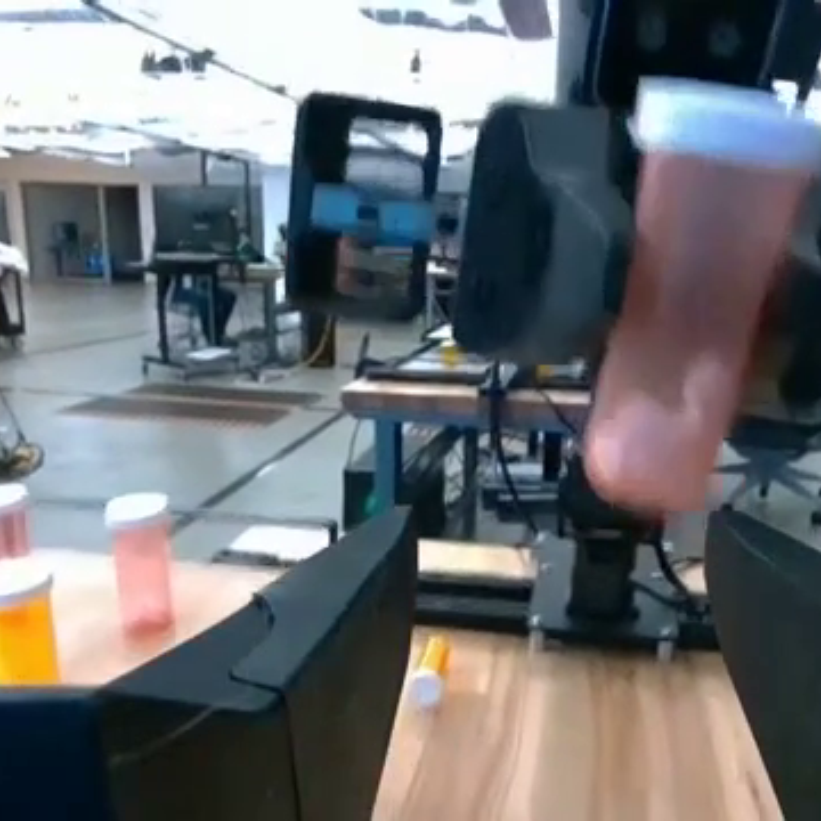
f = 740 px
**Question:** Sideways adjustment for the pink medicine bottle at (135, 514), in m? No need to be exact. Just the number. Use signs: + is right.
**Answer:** -0.19

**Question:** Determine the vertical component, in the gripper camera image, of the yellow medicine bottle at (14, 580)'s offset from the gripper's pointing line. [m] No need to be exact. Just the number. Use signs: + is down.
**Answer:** 0.09

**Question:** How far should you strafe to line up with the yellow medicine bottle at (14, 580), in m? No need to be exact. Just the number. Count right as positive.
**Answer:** -0.19

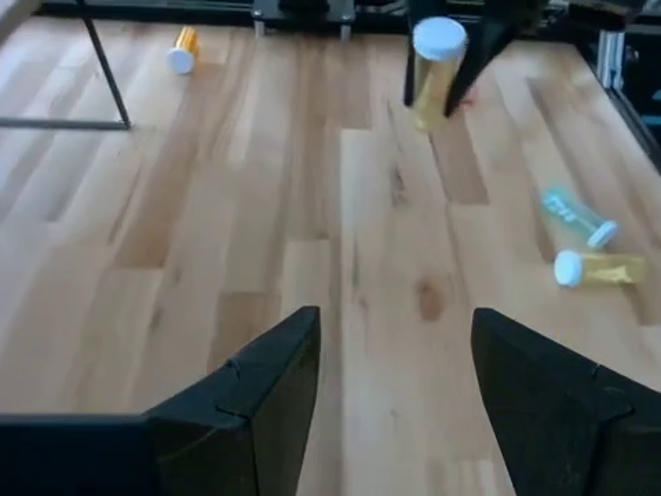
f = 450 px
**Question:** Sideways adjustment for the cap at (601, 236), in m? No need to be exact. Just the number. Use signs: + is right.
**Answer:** 0.18

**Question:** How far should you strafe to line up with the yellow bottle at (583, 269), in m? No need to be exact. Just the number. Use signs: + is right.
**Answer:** 0.16

